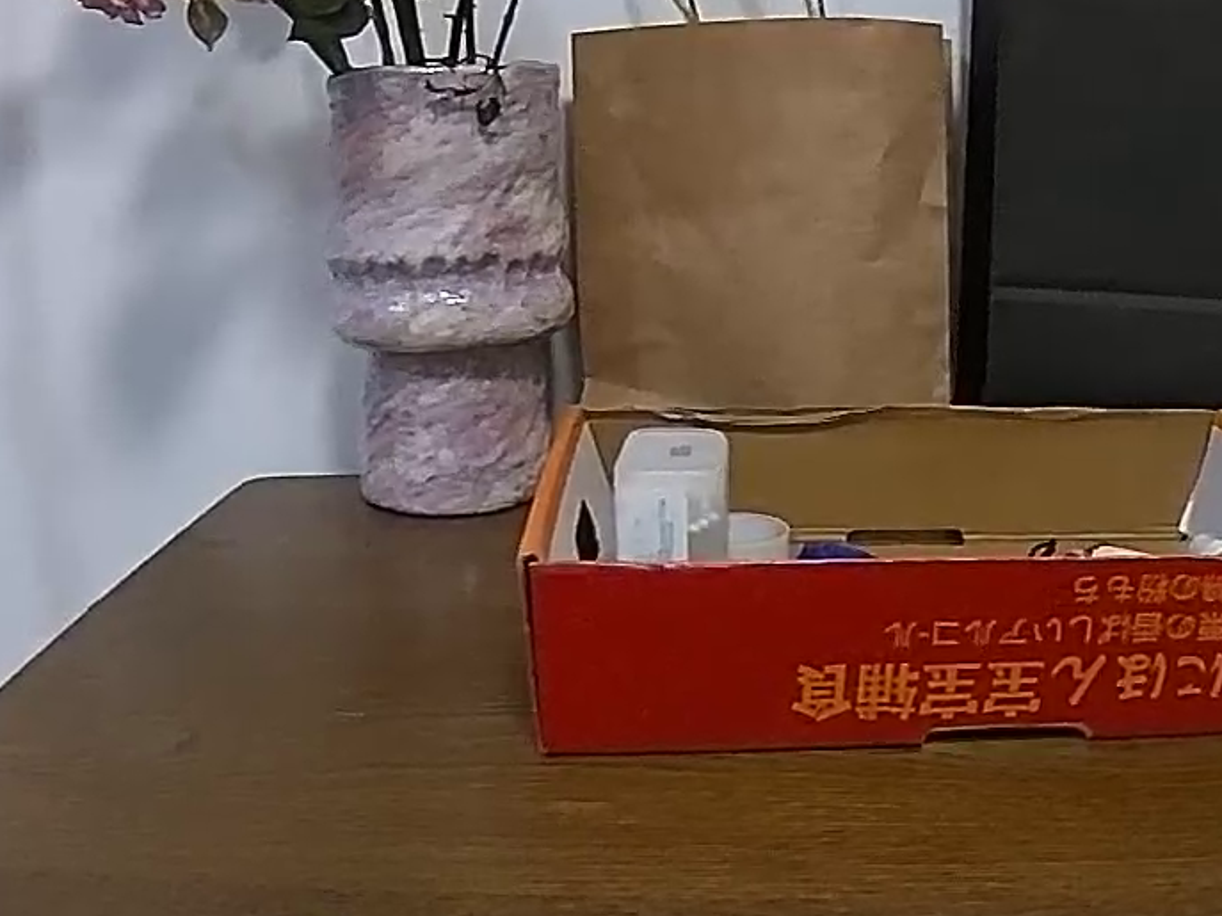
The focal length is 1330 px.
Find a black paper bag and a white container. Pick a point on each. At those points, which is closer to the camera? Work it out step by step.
Black paper bag: at (1210, 185), depth ≈ 63.8 cm
White container: at (671, 491), depth ≈ 48.1 cm
Compare the depths: 48.1 < 63.8
Closer to the camera: white container
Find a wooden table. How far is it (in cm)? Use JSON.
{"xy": [810, 861], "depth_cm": 39.0}
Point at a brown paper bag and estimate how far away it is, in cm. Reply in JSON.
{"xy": [760, 212], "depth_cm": 68.8}
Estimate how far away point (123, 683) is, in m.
0.490
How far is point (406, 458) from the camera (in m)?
0.686
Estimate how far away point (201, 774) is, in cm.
42.5
